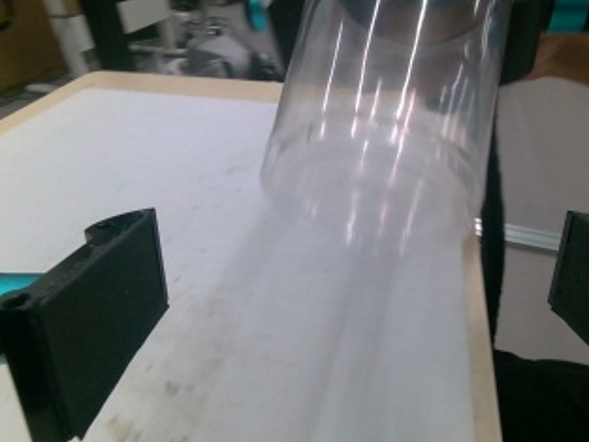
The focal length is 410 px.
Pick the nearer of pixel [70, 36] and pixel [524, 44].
Pixel [524, 44].

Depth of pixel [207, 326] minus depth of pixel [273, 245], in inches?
-2.3 inches.

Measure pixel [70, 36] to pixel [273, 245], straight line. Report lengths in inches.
83.4 inches.

